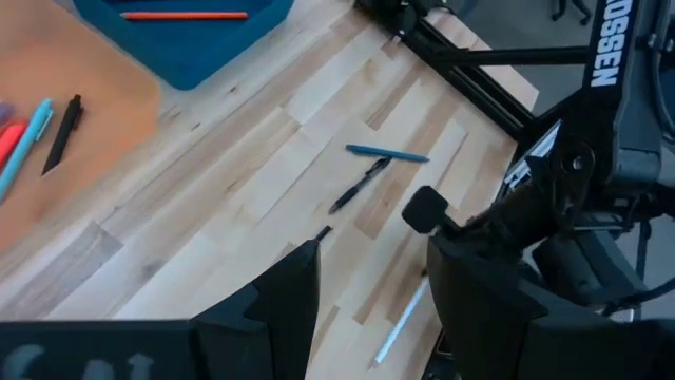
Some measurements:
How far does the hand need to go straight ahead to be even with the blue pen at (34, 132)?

roughly 25.1 cm

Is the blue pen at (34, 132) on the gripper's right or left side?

left

